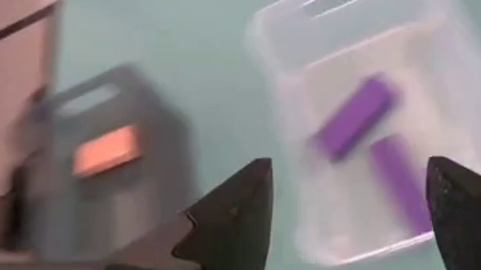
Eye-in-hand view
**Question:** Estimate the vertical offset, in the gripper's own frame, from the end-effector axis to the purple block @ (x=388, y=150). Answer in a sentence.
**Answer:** The up/down offset of the purple block @ (x=388, y=150) from the tool axis, in the gripper frame, is 0.088 m down.

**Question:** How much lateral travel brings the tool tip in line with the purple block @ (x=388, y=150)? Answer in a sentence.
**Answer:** Seen from the wrist camera, the purple block @ (x=388, y=150) is offset from the fingertips by 0.048 m to the right.

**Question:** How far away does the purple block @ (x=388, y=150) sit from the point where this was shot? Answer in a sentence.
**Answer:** From the lens, the purple block @ (x=388, y=150) is about 0.313 m away.

